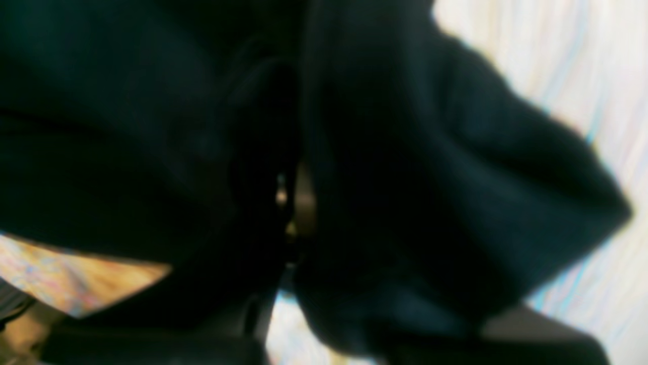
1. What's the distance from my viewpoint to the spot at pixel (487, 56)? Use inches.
5.8 inches
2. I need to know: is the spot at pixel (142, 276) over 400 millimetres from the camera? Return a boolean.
false
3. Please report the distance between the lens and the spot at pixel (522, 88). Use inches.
6.1 inches
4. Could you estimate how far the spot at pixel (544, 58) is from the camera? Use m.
0.155 metres
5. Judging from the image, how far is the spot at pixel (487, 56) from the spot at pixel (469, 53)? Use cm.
1.2 centimetres
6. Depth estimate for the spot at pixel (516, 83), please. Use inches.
6.0 inches
